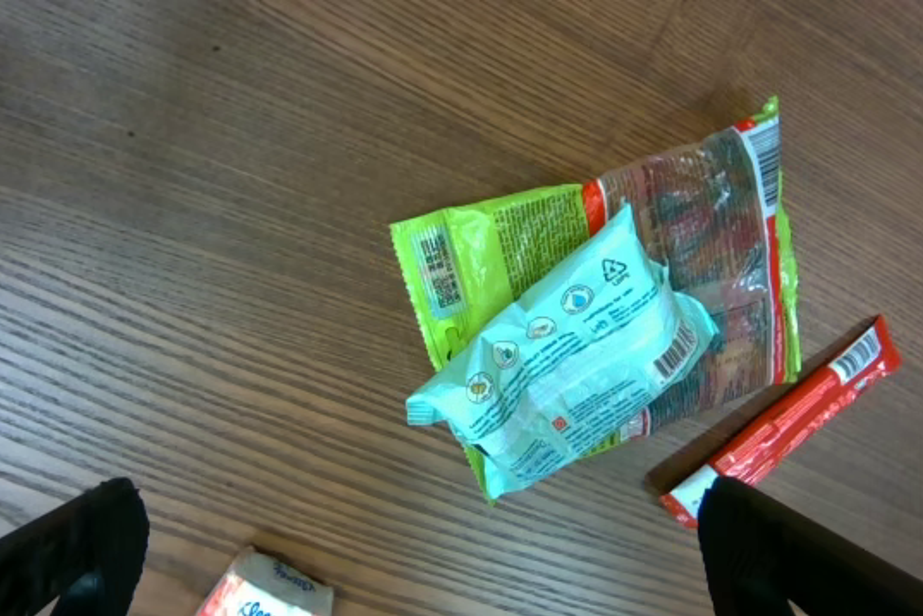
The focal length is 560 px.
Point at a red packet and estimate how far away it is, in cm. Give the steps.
Position in the image: (755, 453)
Opposite edges: (676, 517), (891, 339)
Size in pixels = √((891 - 676)² + (517 - 339)²) = 279 px
Real size ≈ 15.2 cm
Distance = focal length · real size / size in pixels = 560 · 15.2 / 279 = 30.5 cm
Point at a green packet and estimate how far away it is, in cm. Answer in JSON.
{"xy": [476, 250], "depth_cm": 23.5}
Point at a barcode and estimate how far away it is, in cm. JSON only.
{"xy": [861, 353], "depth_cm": 29.4}
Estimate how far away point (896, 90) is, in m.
0.264
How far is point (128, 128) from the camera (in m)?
0.211
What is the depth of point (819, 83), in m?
0.256
